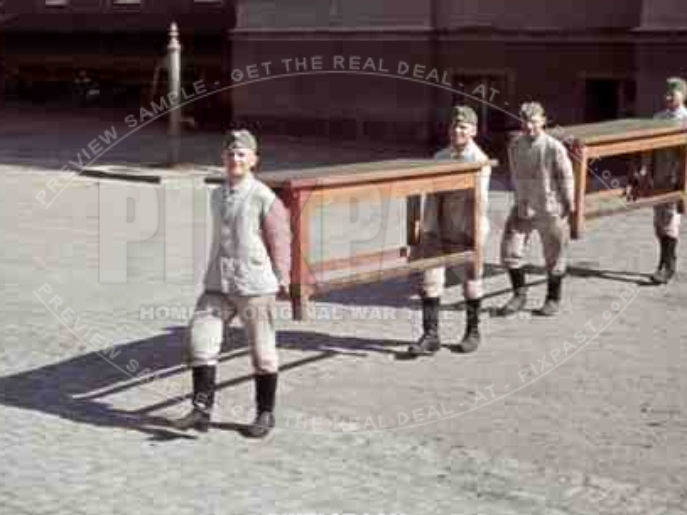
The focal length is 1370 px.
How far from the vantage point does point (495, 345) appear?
9.83 meters

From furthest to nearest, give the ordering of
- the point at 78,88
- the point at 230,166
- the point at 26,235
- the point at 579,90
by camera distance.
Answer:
the point at 78,88 > the point at 579,90 > the point at 26,235 > the point at 230,166

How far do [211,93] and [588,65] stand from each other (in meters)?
10.0

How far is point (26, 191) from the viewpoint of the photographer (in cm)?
1884

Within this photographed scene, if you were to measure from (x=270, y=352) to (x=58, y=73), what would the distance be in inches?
1111

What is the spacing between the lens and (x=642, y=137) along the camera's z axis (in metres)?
12.3

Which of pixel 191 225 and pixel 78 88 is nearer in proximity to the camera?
pixel 191 225

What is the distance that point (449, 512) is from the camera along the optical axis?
6324 mm

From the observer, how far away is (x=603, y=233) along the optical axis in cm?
1516

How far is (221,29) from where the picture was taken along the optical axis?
28.7 m

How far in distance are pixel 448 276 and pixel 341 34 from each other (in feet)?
43.2

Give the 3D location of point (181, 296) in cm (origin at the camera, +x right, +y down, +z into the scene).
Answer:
(-138, 33, 1160)

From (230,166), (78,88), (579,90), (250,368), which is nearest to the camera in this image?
(230,166)

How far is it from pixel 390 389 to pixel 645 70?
1328 cm

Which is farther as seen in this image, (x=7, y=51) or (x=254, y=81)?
(x=7, y=51)

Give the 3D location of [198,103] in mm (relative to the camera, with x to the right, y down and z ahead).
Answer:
(-3165, -3348, 29738)

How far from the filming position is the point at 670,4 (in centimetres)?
2033

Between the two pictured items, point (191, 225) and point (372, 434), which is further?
point (191, 225)

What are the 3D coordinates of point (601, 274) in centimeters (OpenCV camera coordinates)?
(238, 16, 1263)

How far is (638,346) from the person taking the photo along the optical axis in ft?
31.9

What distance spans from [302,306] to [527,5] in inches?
622

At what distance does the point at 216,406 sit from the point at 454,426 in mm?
1446

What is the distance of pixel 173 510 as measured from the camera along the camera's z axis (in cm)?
629
